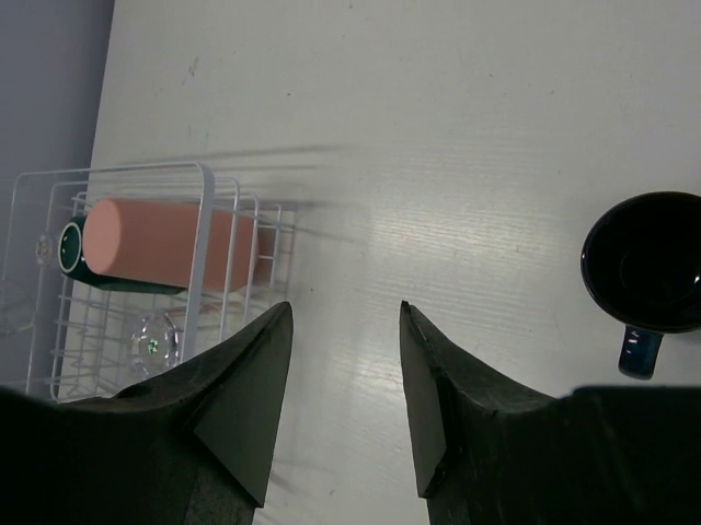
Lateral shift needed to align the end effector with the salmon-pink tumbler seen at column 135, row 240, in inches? 6.6 inches left.
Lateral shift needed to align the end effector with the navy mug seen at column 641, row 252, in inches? 6.5 inches right.
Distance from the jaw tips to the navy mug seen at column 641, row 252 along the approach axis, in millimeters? 79 millimeters.
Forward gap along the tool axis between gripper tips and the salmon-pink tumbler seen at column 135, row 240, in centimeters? 13.7 centimeters.
